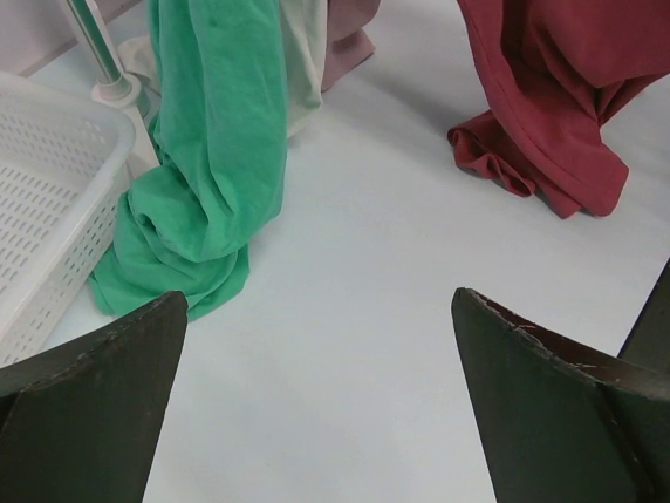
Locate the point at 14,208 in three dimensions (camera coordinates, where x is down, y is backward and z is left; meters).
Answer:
(-0.045, -0.464, 0.334)

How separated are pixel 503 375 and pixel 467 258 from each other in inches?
13.45

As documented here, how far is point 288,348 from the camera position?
1.312ft

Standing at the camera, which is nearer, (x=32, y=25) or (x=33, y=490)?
(x=33, y=490)

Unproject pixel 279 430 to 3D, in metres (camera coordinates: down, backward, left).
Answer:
(0.145, -0.369, 0.045)

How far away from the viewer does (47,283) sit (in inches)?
13.14

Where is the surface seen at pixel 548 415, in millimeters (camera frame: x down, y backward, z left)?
(31, -88, -41)

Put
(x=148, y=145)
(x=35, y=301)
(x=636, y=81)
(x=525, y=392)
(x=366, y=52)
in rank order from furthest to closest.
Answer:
1. (x=366, y=52)
2. (x=148, y=145)
3. (x=636, y=81)
4. (x=35, y=301)
5. (x=525, y=392)

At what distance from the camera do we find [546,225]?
45.5 cm

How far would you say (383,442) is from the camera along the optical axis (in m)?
0.365

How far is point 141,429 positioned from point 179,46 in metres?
0.267

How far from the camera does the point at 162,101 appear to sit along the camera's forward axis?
0.345 metres

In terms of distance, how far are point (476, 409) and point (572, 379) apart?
54 mm

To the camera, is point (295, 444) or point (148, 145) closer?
point (295, 444)

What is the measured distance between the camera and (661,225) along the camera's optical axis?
455 millimetres

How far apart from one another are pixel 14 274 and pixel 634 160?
64.0 centimetres

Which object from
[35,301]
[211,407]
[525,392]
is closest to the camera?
[525,392]

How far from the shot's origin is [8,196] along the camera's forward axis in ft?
1.547

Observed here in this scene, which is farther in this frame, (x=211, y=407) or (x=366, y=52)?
(x=366, y=52)

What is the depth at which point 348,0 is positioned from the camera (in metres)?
0.494

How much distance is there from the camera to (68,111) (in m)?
0.400

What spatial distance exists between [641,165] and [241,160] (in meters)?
0.423

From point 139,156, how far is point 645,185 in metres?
0.530
